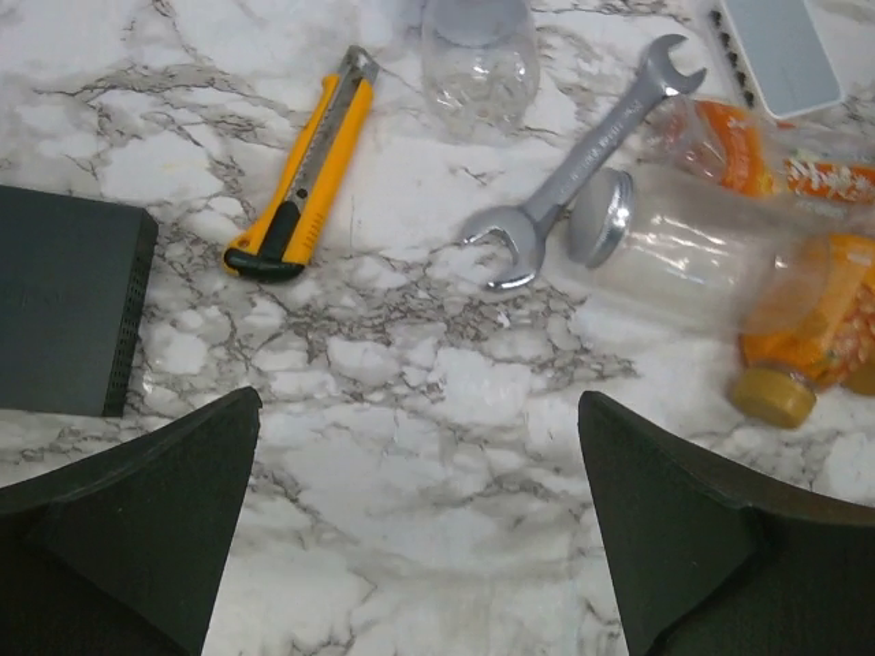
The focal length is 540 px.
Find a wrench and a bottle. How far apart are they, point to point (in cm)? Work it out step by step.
Wrench: pixel (524, 224), depth ≈ 31.4 cm
Bottle: pixel (481, 71), depth ≈ 31.3 cm
Difference in the image plane ≈ 9.4 cm
Depth difference = 31.4 - 31.3 = 0.1 cm
Total distance = √(difference in the image plane² + depth difference²) = √(9.4² + 0.1²) = 9.4 cm
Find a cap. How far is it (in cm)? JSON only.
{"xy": [767, 395], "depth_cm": 30.1}
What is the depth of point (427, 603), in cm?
28.0
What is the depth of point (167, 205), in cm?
27.9
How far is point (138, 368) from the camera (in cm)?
26.6
